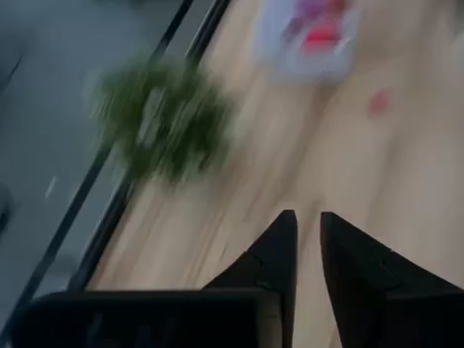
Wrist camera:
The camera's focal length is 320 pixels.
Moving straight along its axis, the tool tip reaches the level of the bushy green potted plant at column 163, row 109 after 26.5 cm.
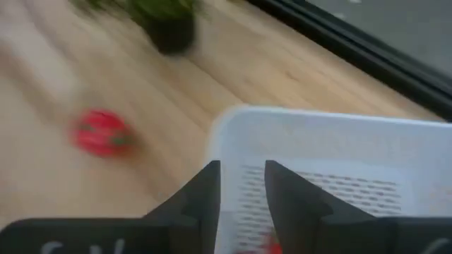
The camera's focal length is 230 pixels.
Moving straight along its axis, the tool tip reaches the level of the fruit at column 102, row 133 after 10.9 cm.
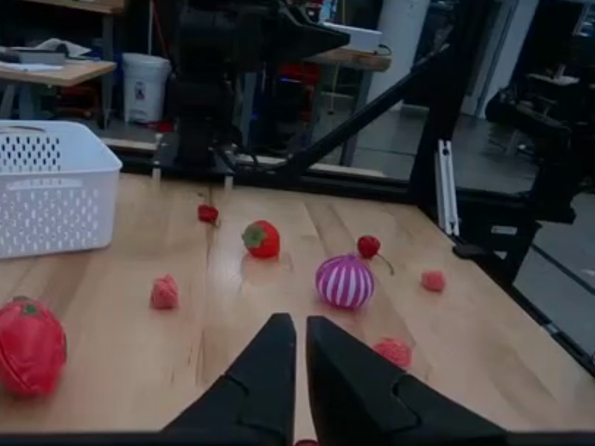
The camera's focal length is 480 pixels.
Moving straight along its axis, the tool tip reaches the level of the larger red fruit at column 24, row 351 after 15.1 cm.
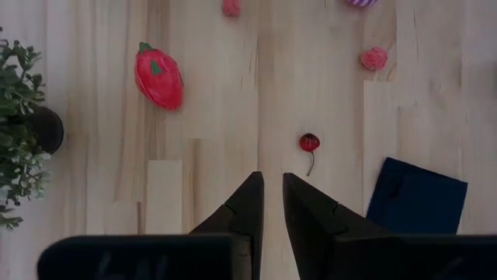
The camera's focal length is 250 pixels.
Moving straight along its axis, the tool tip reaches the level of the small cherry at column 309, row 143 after 18.9 cm.
